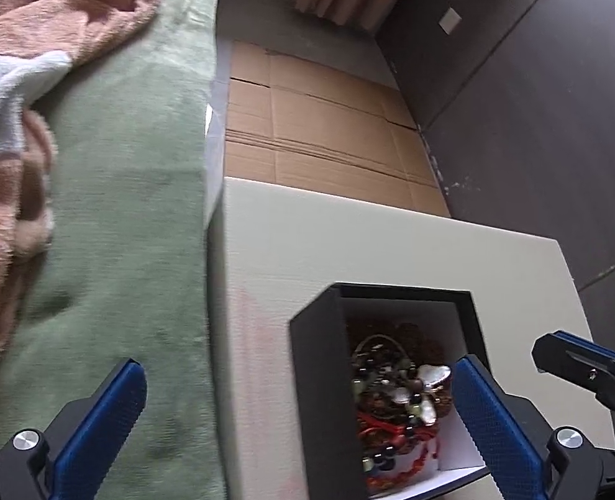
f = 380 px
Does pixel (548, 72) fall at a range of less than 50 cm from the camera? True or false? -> False.
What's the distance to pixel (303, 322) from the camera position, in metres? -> About 0.213 m.
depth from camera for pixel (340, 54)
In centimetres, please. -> About 139.6 cm.
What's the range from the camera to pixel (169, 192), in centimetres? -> About 24.9 cm.
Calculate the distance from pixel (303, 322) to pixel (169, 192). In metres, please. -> About 0.128 m.
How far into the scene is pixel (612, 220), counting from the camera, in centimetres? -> About 64.0 cm.
